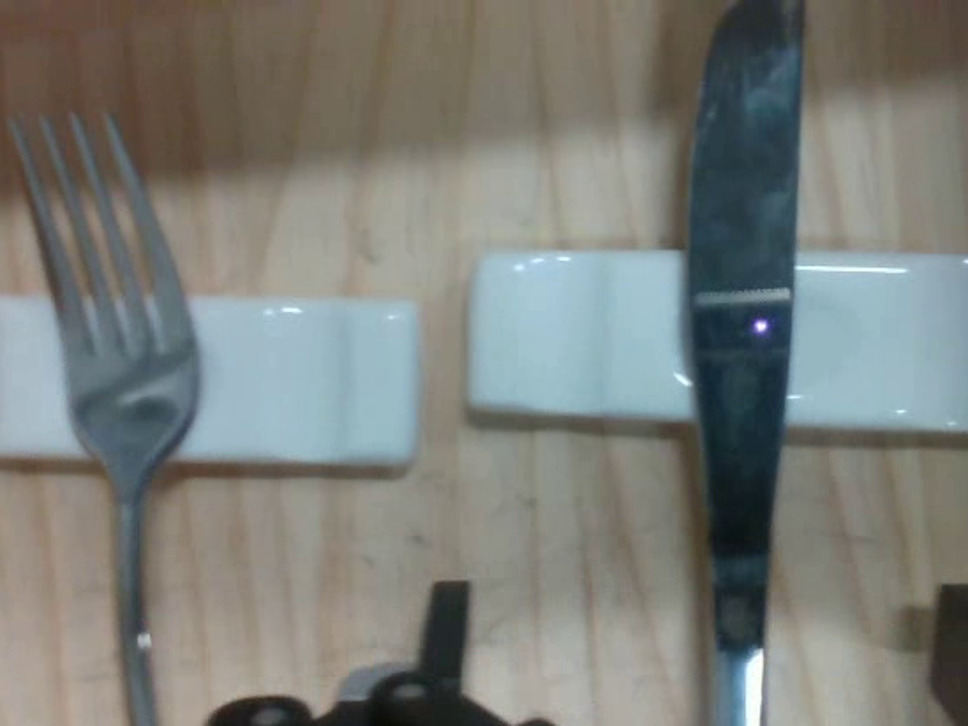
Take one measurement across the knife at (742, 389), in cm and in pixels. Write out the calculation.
True size ≈ 1.8 cm
Edge pixels: (693, 387), (787, 391)
Size in the image = √((787 − 693)² + (391 − 387)²) = 94 px
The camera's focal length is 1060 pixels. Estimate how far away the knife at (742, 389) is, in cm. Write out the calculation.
Depth = focal length × true size ÷ size in the image = 1060 × 1.8 ÷ 94 = 20.3 cm
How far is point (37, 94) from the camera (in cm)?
23.6
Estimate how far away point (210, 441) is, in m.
0.227
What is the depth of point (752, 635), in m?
0.216
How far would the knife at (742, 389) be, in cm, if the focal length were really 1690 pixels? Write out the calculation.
Depth = focal length × true size ÷ size in the image = 1690 × 1.8 ÷ 94 = 32.4 cm
